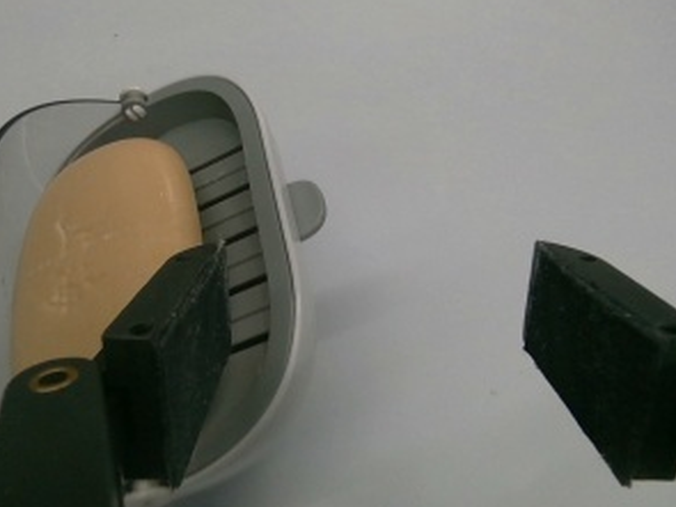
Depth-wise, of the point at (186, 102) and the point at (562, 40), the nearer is the point at (186, 102).
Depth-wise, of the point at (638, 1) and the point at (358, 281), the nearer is the point at (358, 281).
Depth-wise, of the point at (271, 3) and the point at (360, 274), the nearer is the point at (360, 274).
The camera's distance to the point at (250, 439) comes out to twelve centimetres.
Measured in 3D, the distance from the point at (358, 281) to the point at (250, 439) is nine centimetres.
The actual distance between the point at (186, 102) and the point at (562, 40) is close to twenty-four centimetres.
